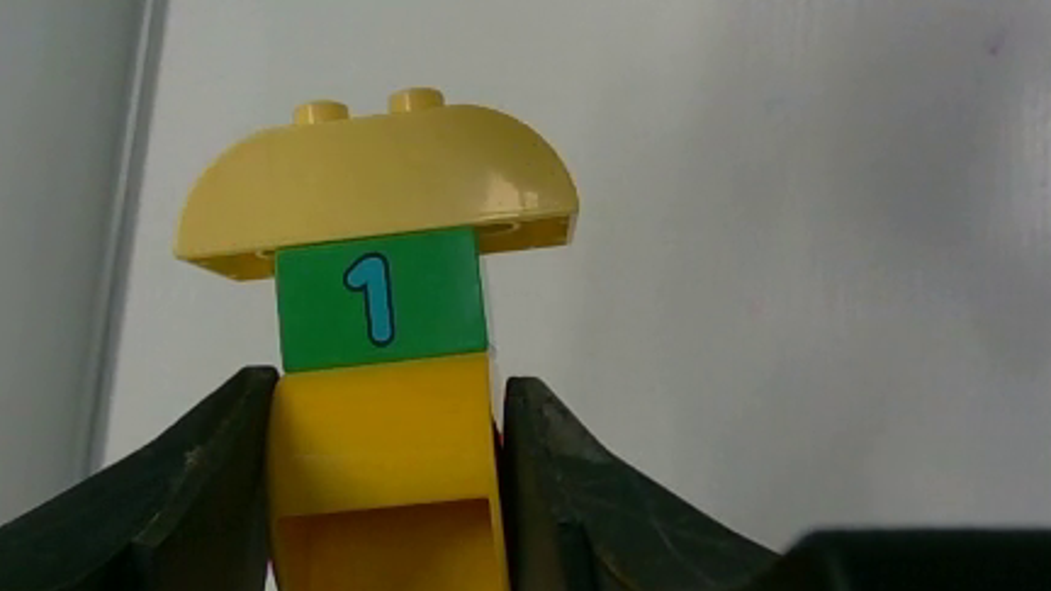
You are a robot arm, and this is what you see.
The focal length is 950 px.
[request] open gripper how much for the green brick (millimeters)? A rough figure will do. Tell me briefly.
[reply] Something like 19 millimetres.
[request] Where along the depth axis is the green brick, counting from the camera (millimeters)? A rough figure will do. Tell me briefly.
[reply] Roughly 143 millimetres.
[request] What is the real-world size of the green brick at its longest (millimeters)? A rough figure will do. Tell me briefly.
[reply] around 30 millimetres
